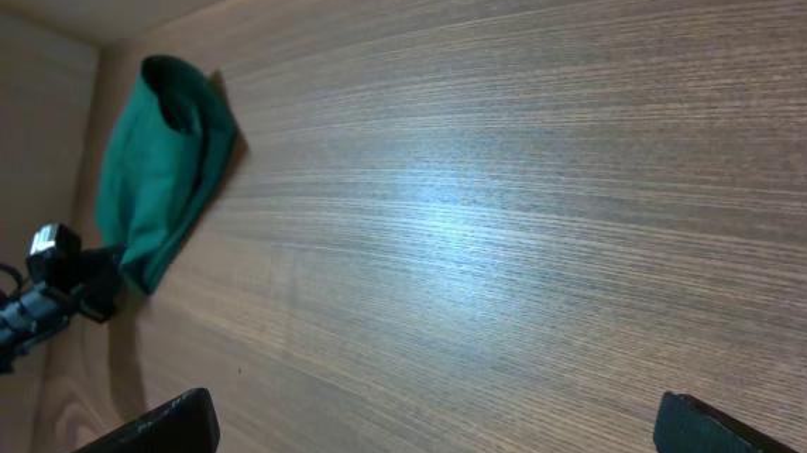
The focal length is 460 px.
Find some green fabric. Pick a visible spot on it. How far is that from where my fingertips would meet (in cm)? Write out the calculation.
Where the fingertips would meet: pixel (446, 413), depth: about 9.5 cm
Green fabric: pixel (174, 134), depth: about 50.3 cm
Forward = object depth - fingertip depth = 50.3 - 9.5 = 40.8 cm
Right of the fingertips: about -30.2 cm
Down from the fingertips: about -15.8 cm
Distance = sqrt(forward^2 + right^2 + down^2) = sqrt(40.8^2 + (-30.2)^2 + (-15.8)^2) = 53.2 cm
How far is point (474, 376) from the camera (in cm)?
29.3
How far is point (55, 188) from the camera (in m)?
0.785
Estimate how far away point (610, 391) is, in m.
0.243
